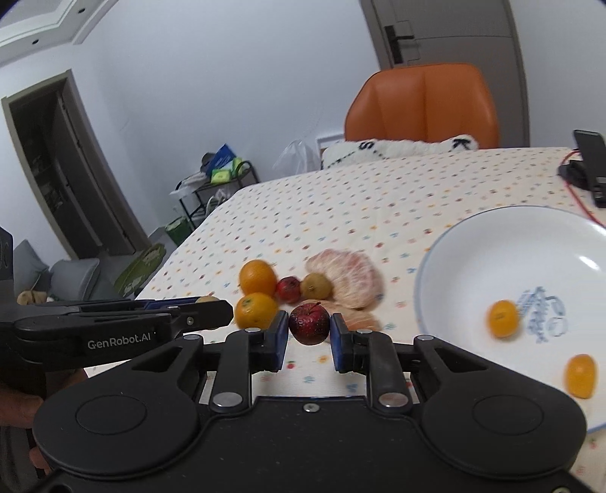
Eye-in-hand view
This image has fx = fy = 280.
Give an estimate of the distance between the surface at (506, 195) and the surface at (423, 139). Tell me briefly.
They're about 52.1 cm apart.
Quick one: depth of the surface at (521, 366)? Tell me briefly.
It's about 13.5 cm away.
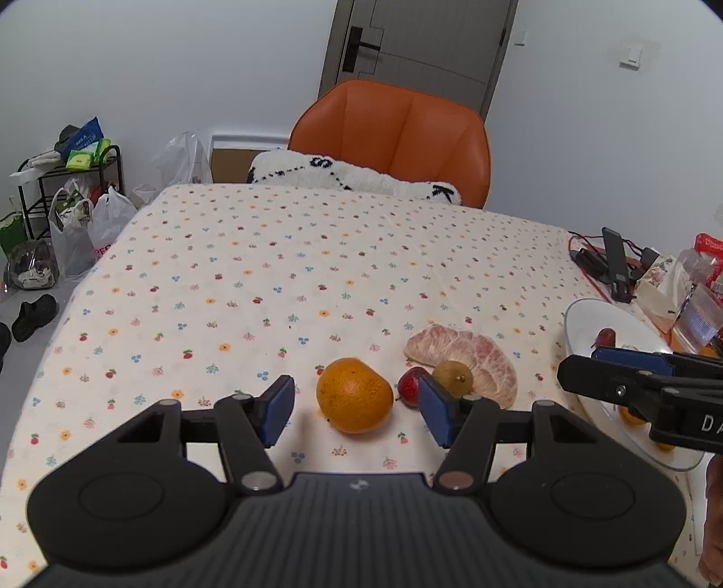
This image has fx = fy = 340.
Give an estimate of the distance between the surface at (388, 80) and the surface at (246, 59). Tell me briefly.
They're about 68.6 cm apart.
Quick one: depth of the surface at (411, 138)? Tell me briefly.
It's about 74.1 cm away.
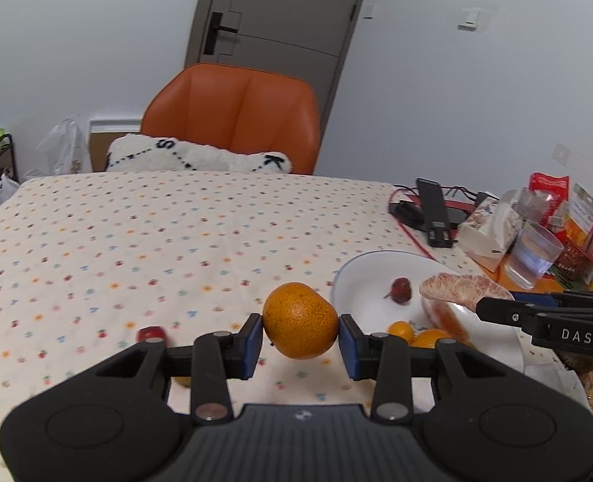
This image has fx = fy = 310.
Give an estimate of the distance between the surface at (116, 345) and the surface at (504, 23). Tell me briefly.
They're about 130.3 cm apart.
Quick one: depth of the surface at (147, 86)? Tell me briefly.
It's about 132.4 cm away.
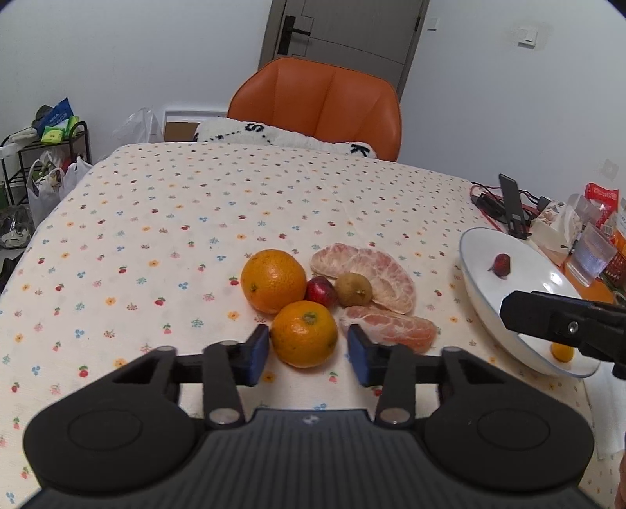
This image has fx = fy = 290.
Give an estimate of the distance between the surface at (399, 437) and the surface at (256, 163). Tell me briefly.
They're about 38.8 cm apart.
Quick one: depth of the surface at (347, 42)? Tell me briefly.
It's about 129.3 cm away.
